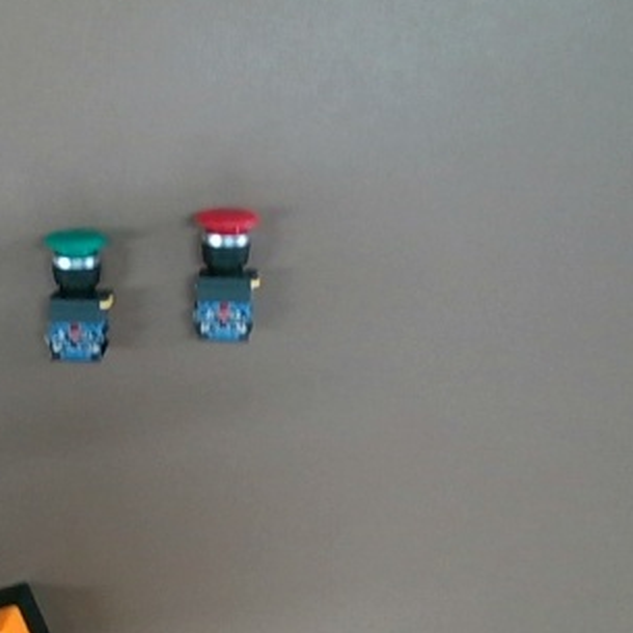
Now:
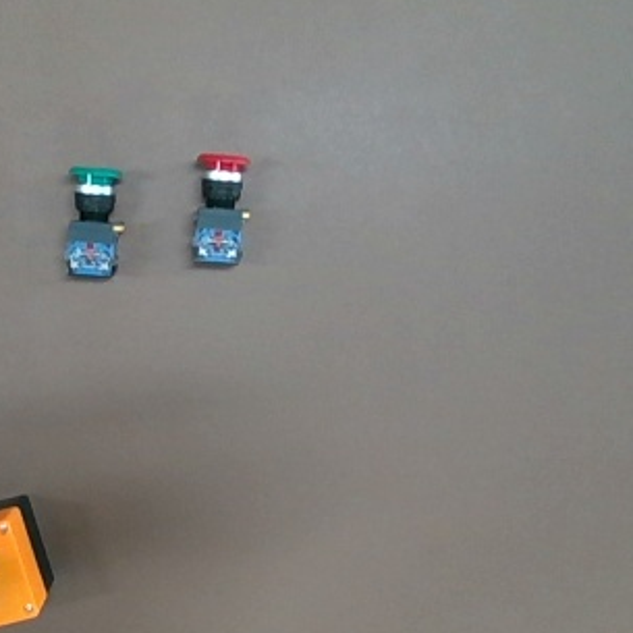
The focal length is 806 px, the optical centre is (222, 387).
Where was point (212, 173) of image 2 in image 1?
[213, 238]
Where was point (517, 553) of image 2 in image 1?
[567, 622]
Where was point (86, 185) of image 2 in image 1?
[64, 259]
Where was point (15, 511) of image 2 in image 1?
[14, 612]
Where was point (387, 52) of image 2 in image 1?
[420, 73]
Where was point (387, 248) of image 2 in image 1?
[421, 305]
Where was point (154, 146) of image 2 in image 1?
[142, 200]
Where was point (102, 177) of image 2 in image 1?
[83, 250]
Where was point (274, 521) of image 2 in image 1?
[299, 600]
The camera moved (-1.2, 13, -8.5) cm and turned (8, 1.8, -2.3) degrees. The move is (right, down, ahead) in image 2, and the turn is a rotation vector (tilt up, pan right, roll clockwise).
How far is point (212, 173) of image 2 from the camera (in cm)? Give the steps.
Same point in image 1: (213, 238)
Lens distortion: small
With the camera's turn undone = (213, 238) rotated by (-8, -1.8, 2.3) degrees = (192, 351)
Shift in y = 351 − 173 = 178 px
Pixels from centre = 351 − 387 = -36 px
Depth = (focal length × move down − pixels from centre × move ahead) ÷ shift = (806 × 13 − (-36) × (-8.5)) ÷ 178 = (10478 − 306) ÷ 178 = 10172 ÷ 178 = 57.1 cm
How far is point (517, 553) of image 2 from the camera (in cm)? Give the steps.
Same point in image 1: (567, 622)
Lens distortion: small
With the camera's turn undone = (567, 622) rotated by (-8, -1.8, 2.3) degrees = (543, 760)
Shift in y = 760 − 553 = 207 px
Pixels from centre = 760 − 387 = 373 px
Depth = (focal length × move down − pixels from centre × move ahead) ÷ shift = (806 × 13 − 373 × (-8.5)) ÷ 207 = (10478 − (-3170.5)) ÷ 207 = 13648.5 ÷ 207 = 65.9 cm
